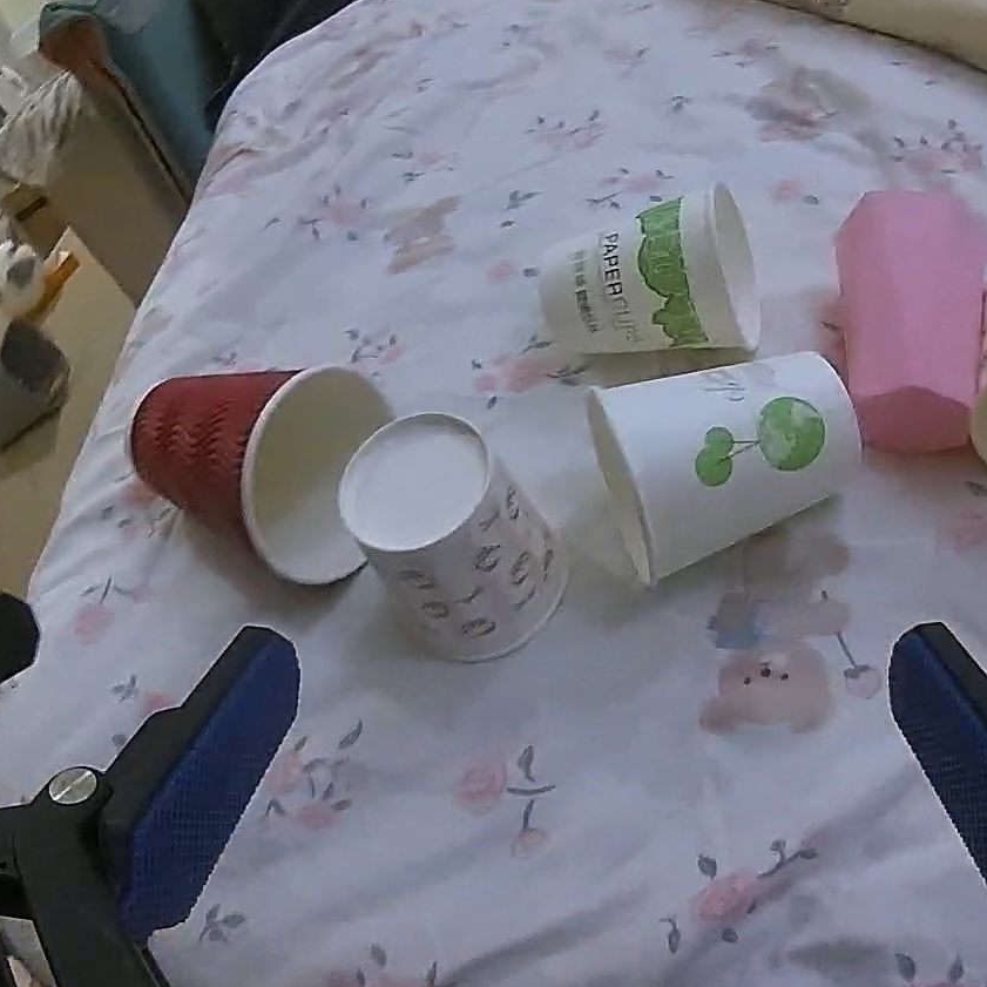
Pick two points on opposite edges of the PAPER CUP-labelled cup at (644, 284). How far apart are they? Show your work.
Actual span ≈ 5.9 cm
Edge pixels: (636, 211), (653, 353)
Span in pixels = sqrt((653 - 636)^2 + (353 - 211)^2) = 143 px
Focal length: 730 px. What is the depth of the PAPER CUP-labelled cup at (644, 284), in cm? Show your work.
Depth = focal length * actual span / span in pixels = 730 * 5.9 / 143 = 30.1 cm
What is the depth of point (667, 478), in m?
0.22
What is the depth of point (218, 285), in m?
0.40
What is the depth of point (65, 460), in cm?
115.2
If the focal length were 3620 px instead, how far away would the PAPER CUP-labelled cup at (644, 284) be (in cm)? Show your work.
Depth = focal length * actual span / span in pixels = 3620 * 5.9 / 143 = 149.4 cm
